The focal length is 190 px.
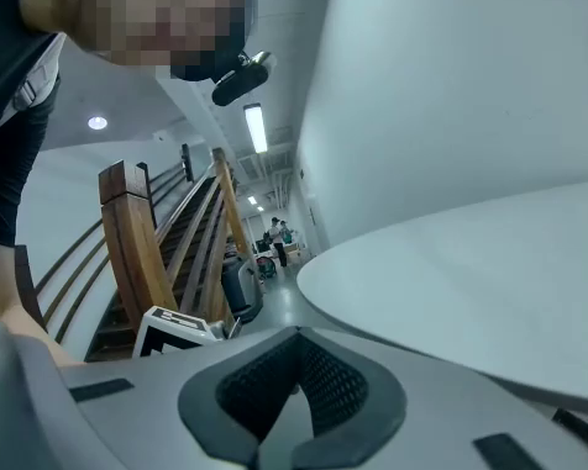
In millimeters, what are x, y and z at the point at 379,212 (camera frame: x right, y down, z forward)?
(591, -156, 1206)

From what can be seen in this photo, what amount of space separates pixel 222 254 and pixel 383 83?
2.130m

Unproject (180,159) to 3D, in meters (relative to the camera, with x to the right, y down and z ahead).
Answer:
(-3.229, -2.141, 4.717)

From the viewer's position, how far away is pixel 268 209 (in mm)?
5952

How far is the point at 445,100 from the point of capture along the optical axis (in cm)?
45.2

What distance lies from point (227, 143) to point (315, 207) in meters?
1.854

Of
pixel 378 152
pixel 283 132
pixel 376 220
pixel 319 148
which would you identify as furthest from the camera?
pixel 283 132

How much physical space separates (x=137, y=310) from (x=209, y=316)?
30.92 inches

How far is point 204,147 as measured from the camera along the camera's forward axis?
629.3cm

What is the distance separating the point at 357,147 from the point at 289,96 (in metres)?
1.775

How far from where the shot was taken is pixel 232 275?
80.58 inches

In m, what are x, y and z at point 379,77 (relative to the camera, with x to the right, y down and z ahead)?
(0.419, -0.803, 0.720)

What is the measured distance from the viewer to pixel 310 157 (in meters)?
2.540

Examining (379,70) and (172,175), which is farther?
(172,175)

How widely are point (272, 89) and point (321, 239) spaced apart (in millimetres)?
2551

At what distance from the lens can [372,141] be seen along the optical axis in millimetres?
1020

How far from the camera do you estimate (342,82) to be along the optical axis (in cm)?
107.0

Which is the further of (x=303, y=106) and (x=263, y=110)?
(x=263, y=110)

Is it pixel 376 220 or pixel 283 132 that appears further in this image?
pixel 283 132

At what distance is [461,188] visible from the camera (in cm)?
52.7

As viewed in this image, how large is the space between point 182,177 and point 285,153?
2719mm

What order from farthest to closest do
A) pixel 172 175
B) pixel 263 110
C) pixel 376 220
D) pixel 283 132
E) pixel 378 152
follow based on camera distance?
pixel 172 175
pixel 283 132
pixel 263 110
pixel 376 220
pixel 378 152

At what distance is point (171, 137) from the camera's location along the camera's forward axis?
545.7 cm
